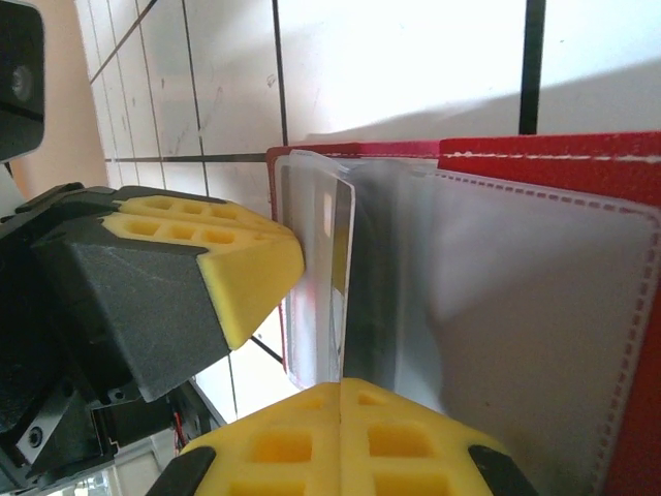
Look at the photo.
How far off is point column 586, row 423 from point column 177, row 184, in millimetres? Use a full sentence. The segment joining point column 177, row 184 and point column 586, row 423 has a length of 285 millimetres.
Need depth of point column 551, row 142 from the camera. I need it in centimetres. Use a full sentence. In this image, the depth of point column 551, row 142 is roughly 7.3 centimetres.
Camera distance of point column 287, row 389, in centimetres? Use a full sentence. Along the camera's viewing axis, point column 287, row 389 is 20.7 centimetres out.
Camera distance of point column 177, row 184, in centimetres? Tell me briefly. The depth of point column 177, row 184 is 29.7 centimetres.
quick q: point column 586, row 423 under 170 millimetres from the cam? yes
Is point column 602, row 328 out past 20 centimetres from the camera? no
